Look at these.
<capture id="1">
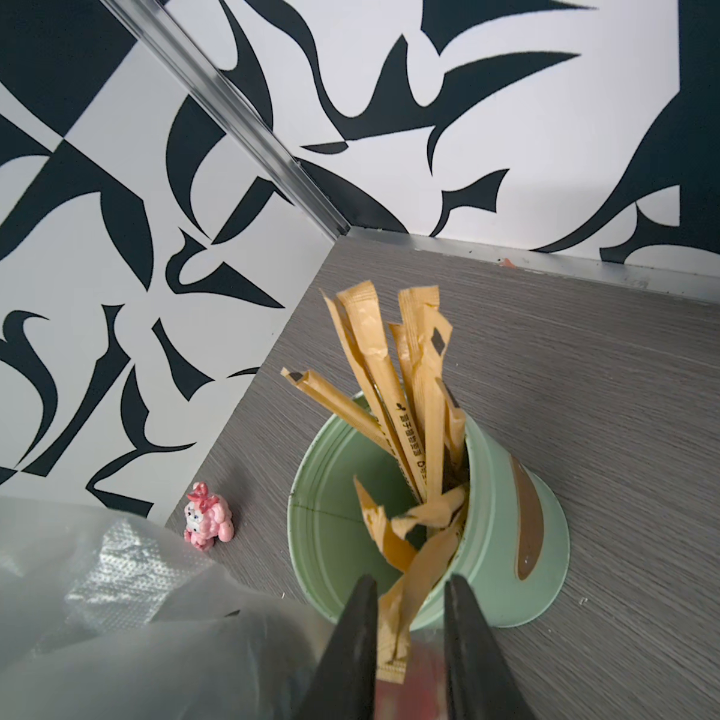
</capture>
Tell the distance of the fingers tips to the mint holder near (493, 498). ~8.5 cm
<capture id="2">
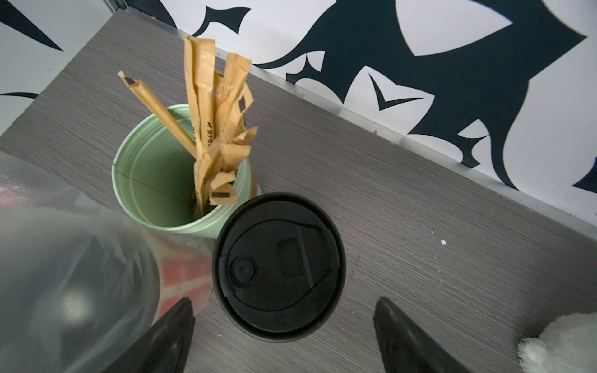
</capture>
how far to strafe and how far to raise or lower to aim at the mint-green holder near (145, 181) Left: 13.7 cm, up: 0.4 cm
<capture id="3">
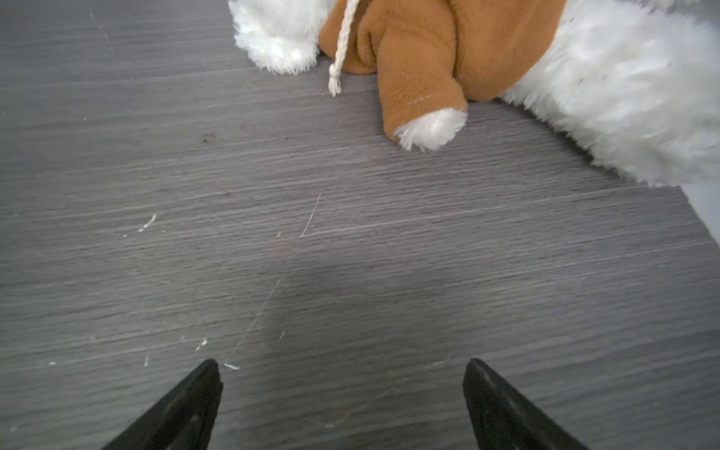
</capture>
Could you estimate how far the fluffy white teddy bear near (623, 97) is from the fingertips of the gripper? ~17.9 cm
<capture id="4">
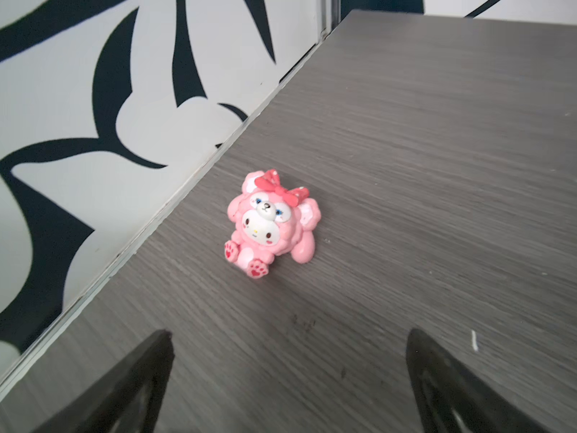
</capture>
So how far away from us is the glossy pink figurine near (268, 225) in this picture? ~15.4 cm
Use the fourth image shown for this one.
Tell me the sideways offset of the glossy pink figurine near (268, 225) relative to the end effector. Left: 0.9 cm
